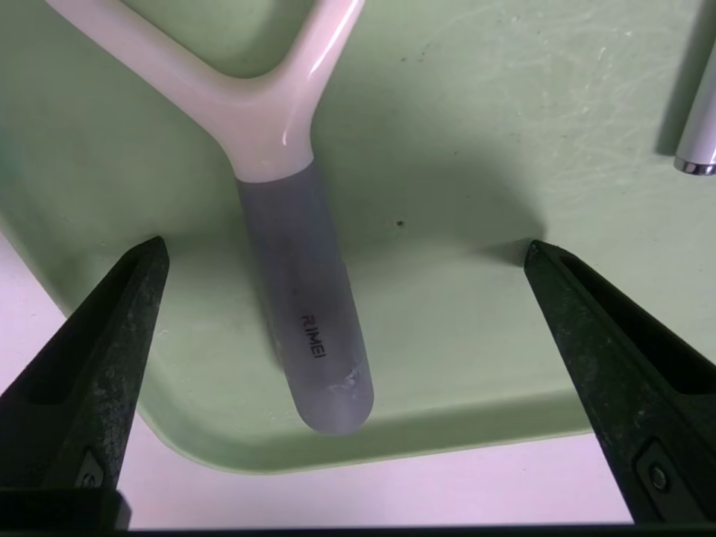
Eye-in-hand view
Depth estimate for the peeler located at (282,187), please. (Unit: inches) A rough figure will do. About 4 in.
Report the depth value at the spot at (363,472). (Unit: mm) About 196 mm from the camera.
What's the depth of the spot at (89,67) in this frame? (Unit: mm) Somewhere near 92 mm.
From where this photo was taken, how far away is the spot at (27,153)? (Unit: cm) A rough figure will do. It's about 10 cm away.
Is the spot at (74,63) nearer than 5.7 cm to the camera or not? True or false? False
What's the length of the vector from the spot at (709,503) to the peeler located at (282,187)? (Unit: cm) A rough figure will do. 9 cm or so.
